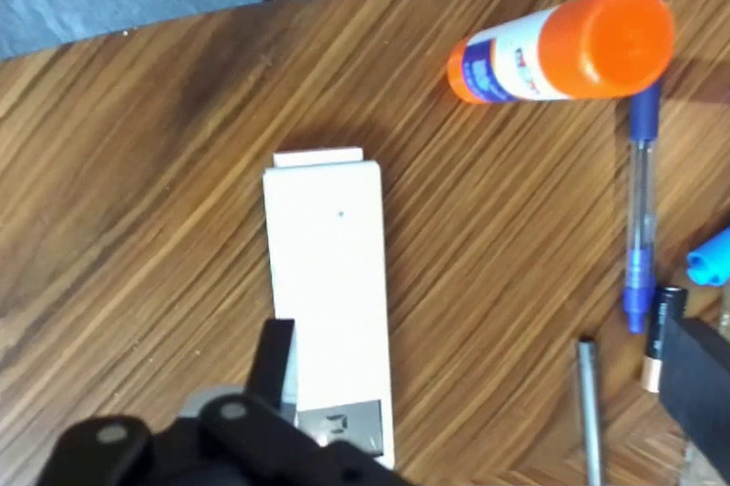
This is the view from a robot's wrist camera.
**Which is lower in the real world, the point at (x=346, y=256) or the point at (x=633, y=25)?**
point at (x=346, y=256)

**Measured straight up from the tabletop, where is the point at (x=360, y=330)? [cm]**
1.5

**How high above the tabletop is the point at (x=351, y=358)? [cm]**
1.5

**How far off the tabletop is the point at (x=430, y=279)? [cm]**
0.0

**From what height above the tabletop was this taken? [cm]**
26.6

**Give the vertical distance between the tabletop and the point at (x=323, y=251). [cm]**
1.5

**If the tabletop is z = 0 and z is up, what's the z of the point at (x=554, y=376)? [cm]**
0.0

